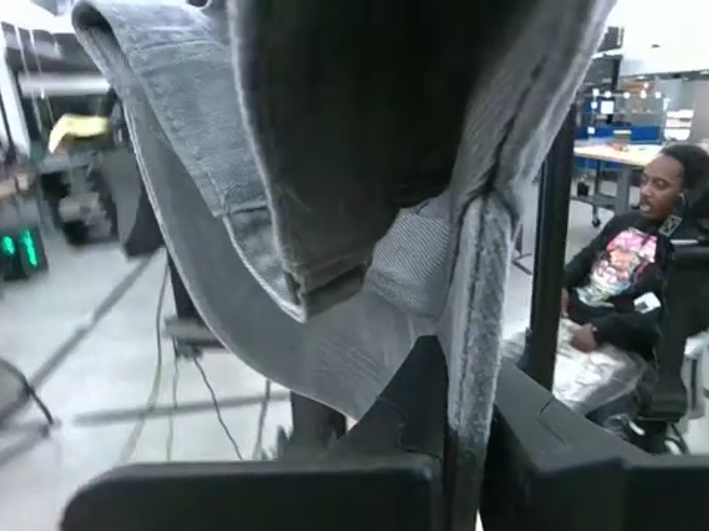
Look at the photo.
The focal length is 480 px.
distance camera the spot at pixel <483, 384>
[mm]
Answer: 70 mm
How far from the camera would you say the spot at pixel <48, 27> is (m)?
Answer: 5.050 m
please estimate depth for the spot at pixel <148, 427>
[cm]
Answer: 245.9 cm
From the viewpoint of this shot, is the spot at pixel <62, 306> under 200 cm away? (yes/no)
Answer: no
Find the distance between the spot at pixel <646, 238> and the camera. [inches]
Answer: 60.8 in
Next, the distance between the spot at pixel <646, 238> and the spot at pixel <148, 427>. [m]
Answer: 2.387 m
